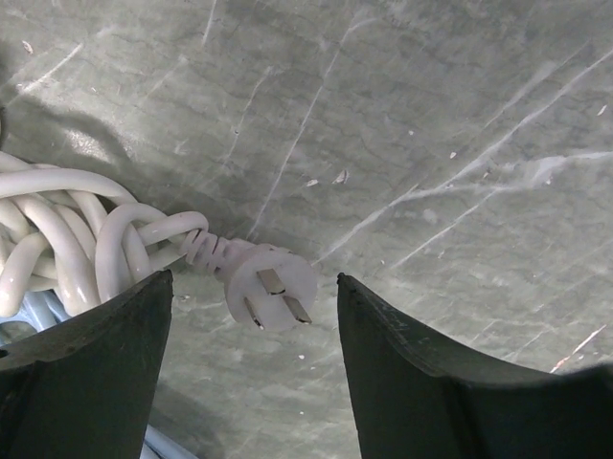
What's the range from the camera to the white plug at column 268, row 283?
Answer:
About 0.147 metres
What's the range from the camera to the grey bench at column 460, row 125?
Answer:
About 0.180 metres
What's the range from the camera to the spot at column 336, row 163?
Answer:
About 0.176 metres
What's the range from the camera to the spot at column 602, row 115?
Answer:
About 0.191 metres
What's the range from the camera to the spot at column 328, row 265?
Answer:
About 0.199 metres
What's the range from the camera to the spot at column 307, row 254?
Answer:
About 0.194 metres
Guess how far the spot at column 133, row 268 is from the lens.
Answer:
About 0.140 metres
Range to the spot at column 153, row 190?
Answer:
About 0.166 metres
